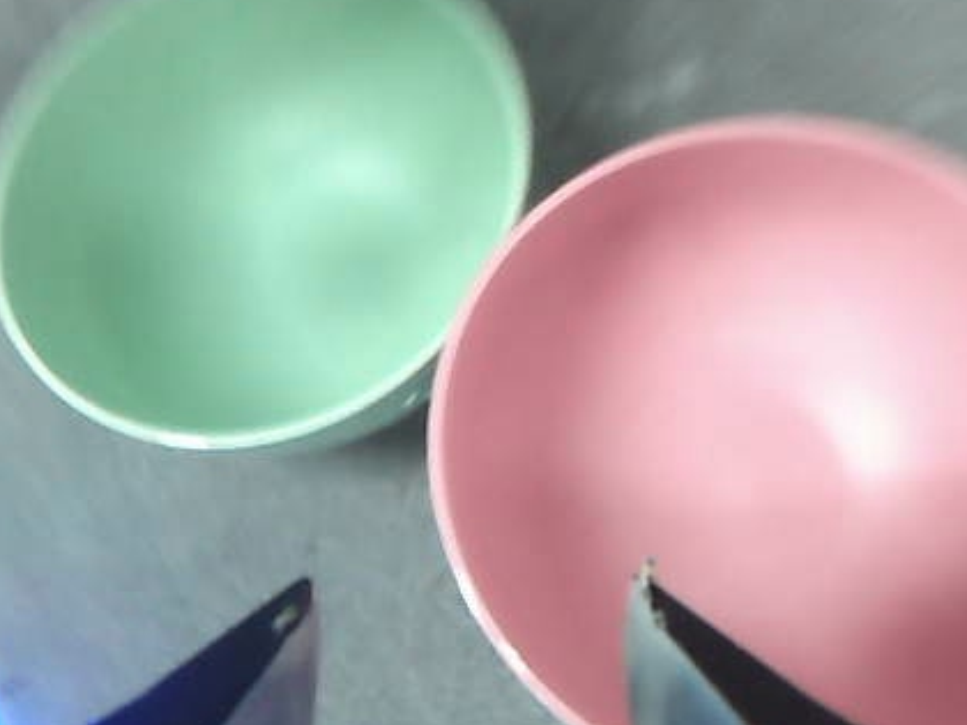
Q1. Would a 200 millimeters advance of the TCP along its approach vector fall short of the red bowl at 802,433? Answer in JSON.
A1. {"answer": false}

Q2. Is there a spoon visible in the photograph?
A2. No, there is no spoon visible in the photograph.

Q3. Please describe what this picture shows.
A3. The picture shows a close view from above of rounded green and pink vessels resting on a grey surface, with the two tips of a gripper visible at the lower edge.

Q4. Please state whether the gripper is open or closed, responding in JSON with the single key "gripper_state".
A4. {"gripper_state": "open"}

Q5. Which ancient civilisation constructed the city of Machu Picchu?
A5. The Inca civilisation

